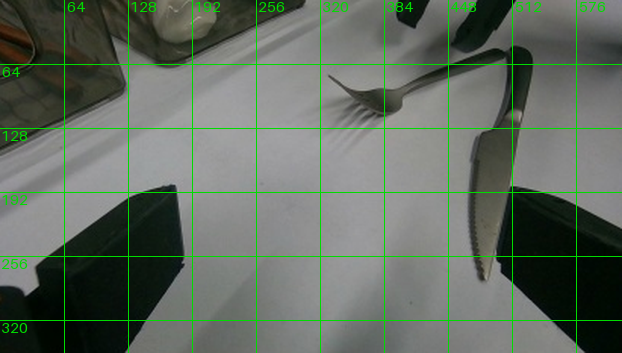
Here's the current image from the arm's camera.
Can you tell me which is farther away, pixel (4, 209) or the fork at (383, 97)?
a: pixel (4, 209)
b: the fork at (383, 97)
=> b
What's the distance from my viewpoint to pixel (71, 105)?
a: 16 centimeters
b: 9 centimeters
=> a
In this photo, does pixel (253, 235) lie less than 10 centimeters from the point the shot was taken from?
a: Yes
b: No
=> b
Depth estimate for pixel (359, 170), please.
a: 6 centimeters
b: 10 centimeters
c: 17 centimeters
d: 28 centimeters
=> c
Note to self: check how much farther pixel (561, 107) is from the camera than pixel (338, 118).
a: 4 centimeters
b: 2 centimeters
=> a
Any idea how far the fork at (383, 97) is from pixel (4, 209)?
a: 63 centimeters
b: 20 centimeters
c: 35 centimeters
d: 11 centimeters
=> b
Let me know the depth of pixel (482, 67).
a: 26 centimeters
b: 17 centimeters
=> a
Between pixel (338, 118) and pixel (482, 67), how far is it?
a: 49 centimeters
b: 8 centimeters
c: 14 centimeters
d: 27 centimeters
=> c
